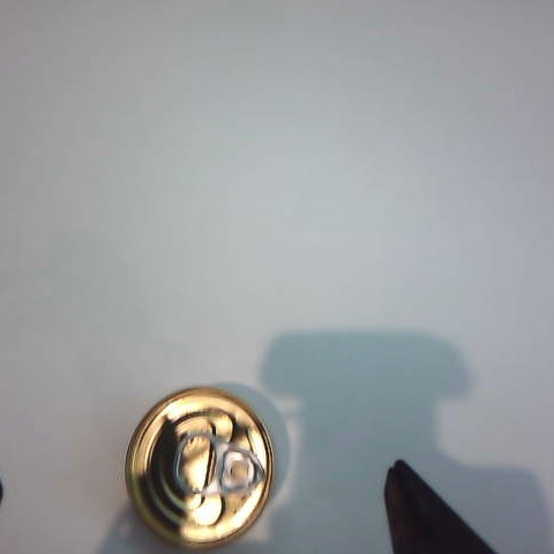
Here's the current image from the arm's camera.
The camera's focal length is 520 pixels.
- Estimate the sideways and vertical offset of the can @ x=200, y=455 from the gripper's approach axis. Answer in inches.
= left: 0.3, down: 2.8
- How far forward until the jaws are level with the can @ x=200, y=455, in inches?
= 2.6
